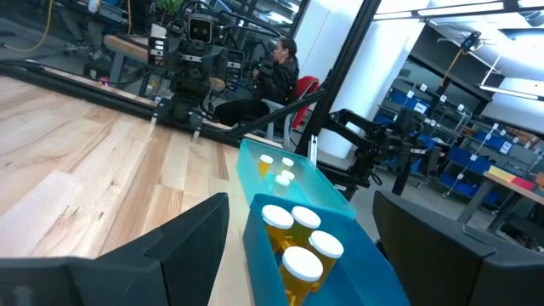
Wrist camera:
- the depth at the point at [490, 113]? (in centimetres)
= 479.2
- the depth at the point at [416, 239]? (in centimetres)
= 7.8
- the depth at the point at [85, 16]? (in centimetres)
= 328.9
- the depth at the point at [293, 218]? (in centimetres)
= 40.0
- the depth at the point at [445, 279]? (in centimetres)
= 6.7
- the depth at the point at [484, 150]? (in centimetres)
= 483.2
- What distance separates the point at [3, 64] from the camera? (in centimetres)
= 59.1
